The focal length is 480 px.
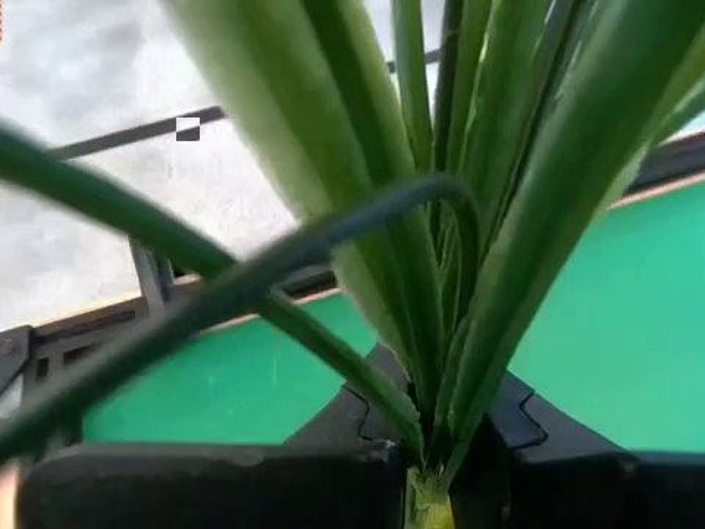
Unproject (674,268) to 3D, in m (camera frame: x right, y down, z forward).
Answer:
(0.194, 0.002, 0.277)

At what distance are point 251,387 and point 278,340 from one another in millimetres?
29

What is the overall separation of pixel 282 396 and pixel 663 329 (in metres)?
0.21

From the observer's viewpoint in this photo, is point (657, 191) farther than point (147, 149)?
No

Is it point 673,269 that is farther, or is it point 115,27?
point 115,27

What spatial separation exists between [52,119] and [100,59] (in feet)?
1.07

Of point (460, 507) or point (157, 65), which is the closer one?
point (460, 507)

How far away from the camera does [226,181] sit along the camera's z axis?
142.5 centimetres

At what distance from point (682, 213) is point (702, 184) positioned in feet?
0.11

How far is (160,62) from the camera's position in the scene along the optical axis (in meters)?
1.75

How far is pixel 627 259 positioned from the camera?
282mm

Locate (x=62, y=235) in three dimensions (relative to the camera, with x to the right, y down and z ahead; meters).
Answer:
(-0.809, -0.079, 1.345)

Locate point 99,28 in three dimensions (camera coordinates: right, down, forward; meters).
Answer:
(-0.994, -0.925, 1.890)

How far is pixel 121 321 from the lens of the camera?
9.78 inches

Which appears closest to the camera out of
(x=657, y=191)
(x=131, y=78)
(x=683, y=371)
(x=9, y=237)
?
(x=683, y=371)

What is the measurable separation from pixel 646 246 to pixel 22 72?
2.14 m

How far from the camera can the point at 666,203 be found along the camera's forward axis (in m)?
0.30

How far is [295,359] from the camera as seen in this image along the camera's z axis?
257 mm

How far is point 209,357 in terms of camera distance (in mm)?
260

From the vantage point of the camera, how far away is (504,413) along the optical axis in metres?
0.07

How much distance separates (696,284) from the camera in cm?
27.0

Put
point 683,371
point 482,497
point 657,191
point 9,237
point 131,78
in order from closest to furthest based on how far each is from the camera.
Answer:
point 482,497, point 683,371, point 657,191, point 9,237, point 131,78

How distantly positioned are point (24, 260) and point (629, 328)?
1479 millimetres
